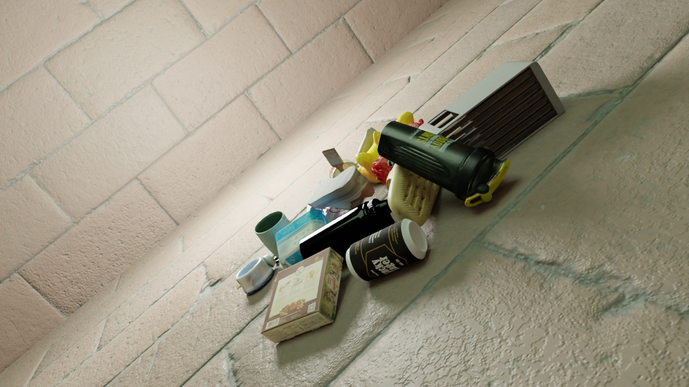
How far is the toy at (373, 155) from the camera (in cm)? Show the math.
Opposite edges: (407, 111), (372, 183)
True span across the view ~ 20.2 cm
Apparent span = sqrt((407 - 372)**2 + (183 - 111)**2) = 80 px
Focal length ~ 490 px
Distance from the camera = focal length * true span / apparent span = 490 * 20.2 / 80 = 123.7 cm
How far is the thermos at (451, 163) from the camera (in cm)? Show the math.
Opposite edges: (383, 128), (497, 188)
True span across the view ~ 22.4 cm
Apparent span = sqrt((497 - 383)**2 + (188 - 128)**2) = 129 px
Distance from the camera = focal length * true span / apparent span = 490 * 22.4 / 129 = 85.1 cm
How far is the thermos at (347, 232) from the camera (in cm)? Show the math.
Opposite edges: (302, 259), (389, 208)
True span across the view ~ 19.8 cm
Apparent span = sqrt((389 - 302)**2 + (259 - 208)**2) = 101 px
Distance from the camera = focal length * true span / apparent span = 490 * 19.8 / 101 = 96.1 cm
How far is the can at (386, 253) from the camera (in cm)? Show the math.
Opposite edges: (347, 267), (424, 233)
True span across the view ~ 14.3 cm
Apparent span = sqrt((424 - 347)**2 + (267 - 233)**2) = 84 px
Distance from the camera = focal length * true span / apparent span = 490 * 14.3 / 84 = 83.4 cm
